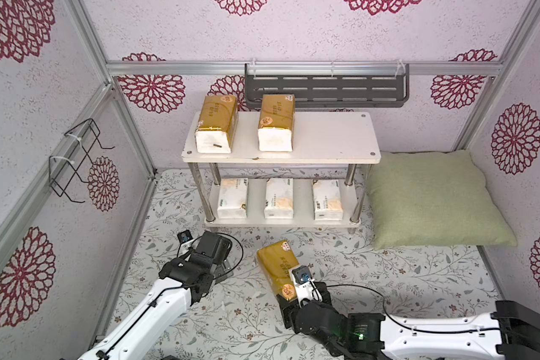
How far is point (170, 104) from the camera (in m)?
1.062
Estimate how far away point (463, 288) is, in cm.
93.2
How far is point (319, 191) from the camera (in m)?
1.025
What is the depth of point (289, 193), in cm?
101.3
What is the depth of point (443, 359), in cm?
66.1
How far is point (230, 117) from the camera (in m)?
0.789
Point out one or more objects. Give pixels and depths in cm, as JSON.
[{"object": "white two-tier shelf", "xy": [314, 184], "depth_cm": 103.9}, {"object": "green cushion", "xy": [442, 198], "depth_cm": 97.4}]
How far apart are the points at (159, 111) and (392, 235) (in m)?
0.868
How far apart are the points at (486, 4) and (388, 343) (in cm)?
90.0
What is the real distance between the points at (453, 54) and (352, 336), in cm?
87.0
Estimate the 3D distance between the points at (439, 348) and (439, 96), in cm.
86.0
